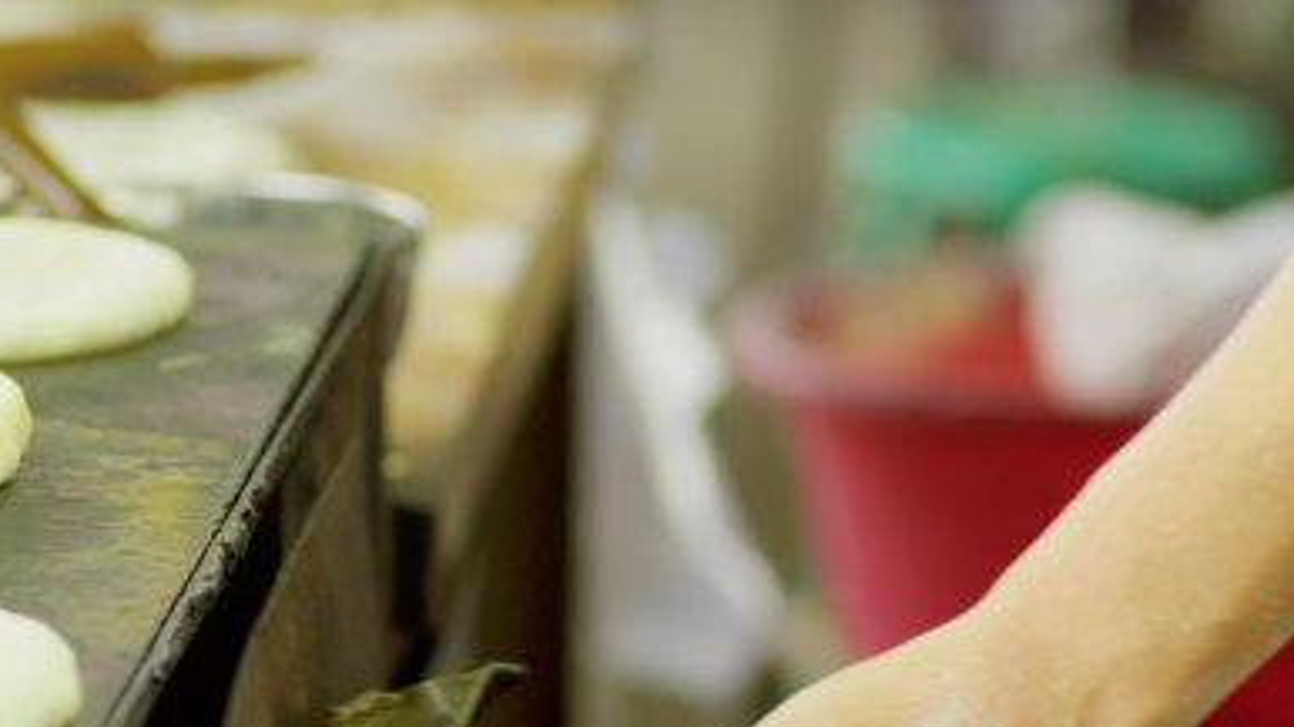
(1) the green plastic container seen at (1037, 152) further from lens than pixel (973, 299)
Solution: Yes
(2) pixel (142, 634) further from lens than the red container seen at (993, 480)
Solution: No
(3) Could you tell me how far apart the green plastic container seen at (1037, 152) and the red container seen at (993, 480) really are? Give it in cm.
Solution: 109.0 cm
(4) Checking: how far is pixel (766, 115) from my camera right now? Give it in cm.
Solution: 412.3 cm
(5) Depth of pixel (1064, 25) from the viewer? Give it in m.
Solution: 3.985 m
